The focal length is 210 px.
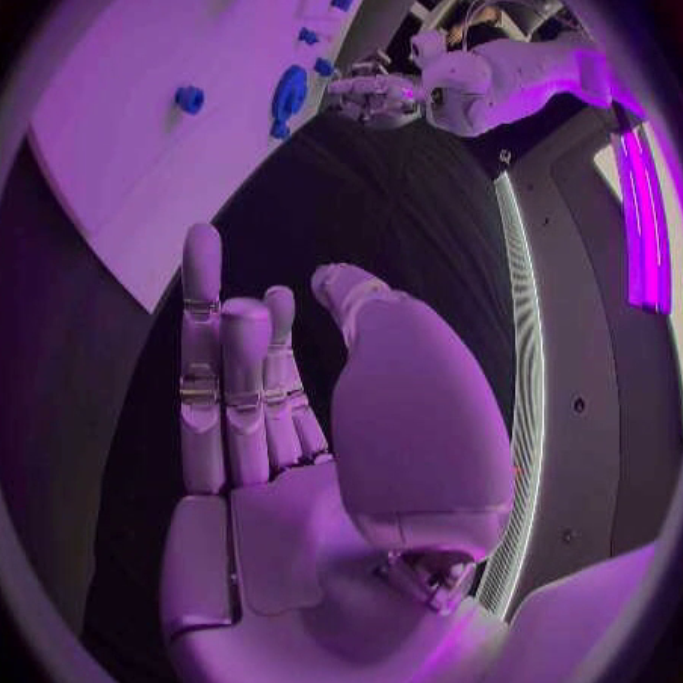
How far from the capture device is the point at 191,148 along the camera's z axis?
98 millimetres

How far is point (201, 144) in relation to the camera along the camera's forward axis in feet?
0.35

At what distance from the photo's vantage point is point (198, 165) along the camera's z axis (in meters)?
0.12

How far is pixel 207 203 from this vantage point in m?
0.17

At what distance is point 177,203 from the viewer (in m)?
0.12

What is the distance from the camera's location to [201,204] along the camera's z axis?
157mm
